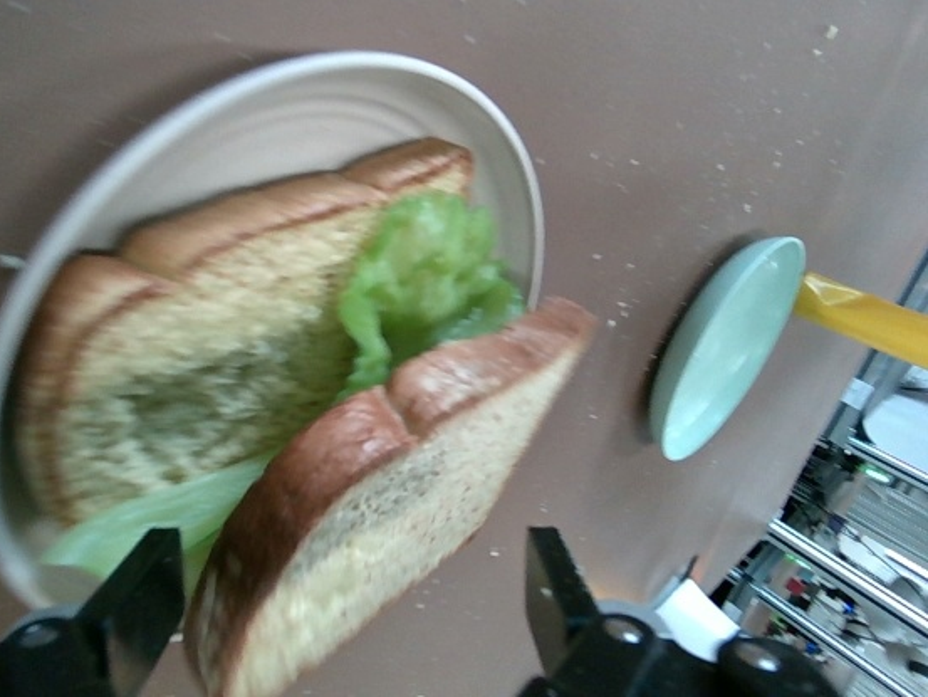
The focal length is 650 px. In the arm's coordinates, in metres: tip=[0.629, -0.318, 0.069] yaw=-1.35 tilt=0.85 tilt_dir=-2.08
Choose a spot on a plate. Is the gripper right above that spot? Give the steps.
Plate: at (274, 99)
Spot straight below the gripper: (356, 546)
Offset right in the image ≈ 0.028 m (as if seen from straight overhead; perspective puts the point's pixel left of the landing spot)
Offset up in the image ≈ 0.092 m
Image right, in the arm's axes = (cos(yaw), sin(yaw)) = (cos(-1.35), sin(-1.35)) = (0.219, -0.976)
Image up, in the arm's axes = (-sin(yaw), cos(yaw)) = (0.976, 0.219)
Move = offset right × image right + offset up × image up = 0.028 × (0.219, -0.976) + 0.092 × (0.976, 0.219) = (0.096, -0.007) m
Goal = tip + move = (0.629, -0.318) + (0.096, -0.007) = (0.725, -0.325) m
Distance to move = √(0.096² + (-0.007)²) = 0.096 m
Lined up (within 0.02 m)? 0.096 ≥ 0.02, so no
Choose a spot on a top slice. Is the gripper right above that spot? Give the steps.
Top slice: at (391, 511)
Spot straight below the gripper: (356, 546)
Offset right in the image ≈ 0.008 m
Offset up in the image ≈ 0.013 m
Image right, in the arm's axes = (cos(yaw), sin(yaw)) = (cos(-1.35), sin(-1.35)) = (0.219, -0.976)
Image up, in the arm's axes = (-sin(yaw), cos(yaw)) = (0.976, 0.219)
Move = offset right × image right + offset up × image up = 0.008 × (0.219, -0.976) + 0.013 × (0.976, 0.219) = (0.014, -0.005) m
Goal = tip + move = (0.629, -0.318) + (0.014, -0.005) = (0.643, -0.323) m
Distance to move = √(0.014² + (-0.005)²) = 0.015 m
Lined up (within 0.02 m)? 0.015 < 0.02, so yes
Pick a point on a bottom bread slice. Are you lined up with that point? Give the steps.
Bottom bread slice: at (190, 346)
Spot straight below the gripper: (356, 546)
Offset right in the image ≈ -0.013 m
Offset up in the image ≈ 0.044 m
Image right, in the arm's axes = (cos(yaw), sin(yaw)) = (cos(-1.35), sin(-1.35)) = (0.219, -0.976)
Image up, in the arm's axes = (-sin(yaw), cos(yaw)) = (0.976, 0.219)
Move = offset right × image right + offset up × image up = -0.013 × (0.219, -0.976) + 0.044 × (0.976, 0.219) = (0.040, 0.022) m
Goal = tip + move = (0.629, -0.318) + (0.040, 0.022) = (0.669, -0.296) m
Distance to move = √(0.040² + 0.022²) = 0.046 m
Lined up (within 0.02 m)? 0.046 ≥ 0.02, so no
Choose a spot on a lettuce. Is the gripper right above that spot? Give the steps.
Lettuce: at (425, 276)
Spot straight below the gripper: (356, 546)
Offset right in the image ≈ 0.059 m
Offset up in the image ≈ 0.036 m
Image right, in the arm's axes = (cos(yaw), sin(yaw)) = (cos(-1.35), sin(-1.35)) = (0.219, -0.976)
Image up, in the arm's axes = (-sin(yaw), cos(yaw)) = (0.976, 0.219)
Move = offset right × image right + offset up × image up = 0.059 × (0.219, -0.976) + 0.036 × (0.976, 0.219) = (0.048, -0.050) m
Goal = tip + move = (0.629, -0.318) + (0.048, -0.050) = (0.677, -0.368) m
Distance to move = √(0.048² + (-0.050)²) = 0.069 m
Lined up (within 0.02 m)? 0.069 ≥ 0.02, so no
